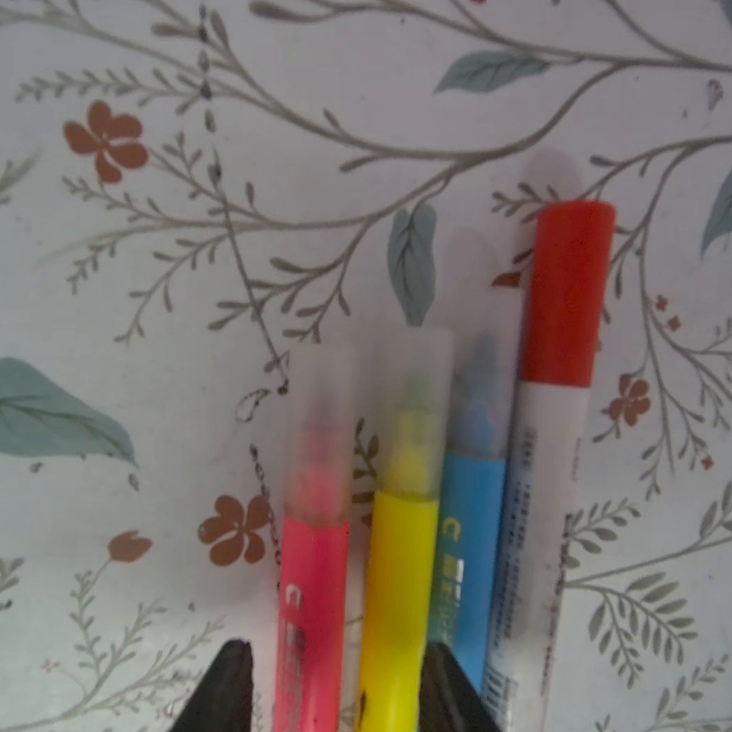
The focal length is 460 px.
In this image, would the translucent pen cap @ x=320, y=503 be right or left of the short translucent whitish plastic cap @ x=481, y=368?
left

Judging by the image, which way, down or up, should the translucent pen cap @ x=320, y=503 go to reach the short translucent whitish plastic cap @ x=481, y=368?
up

